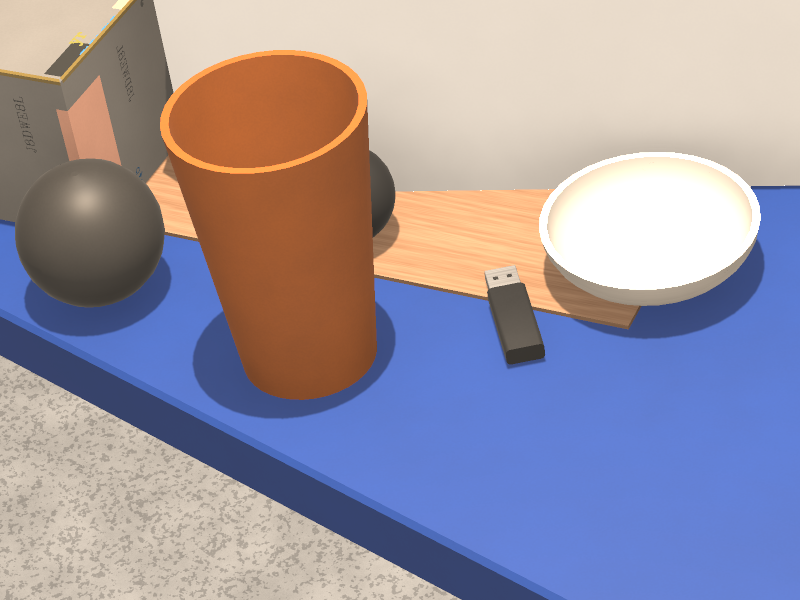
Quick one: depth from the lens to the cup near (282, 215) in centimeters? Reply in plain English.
Estimated at 81cm.
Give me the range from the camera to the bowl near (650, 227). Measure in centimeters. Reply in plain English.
Roughly 92cm from the viewpoint.
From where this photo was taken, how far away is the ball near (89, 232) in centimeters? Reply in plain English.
I'd estimate 89cm.
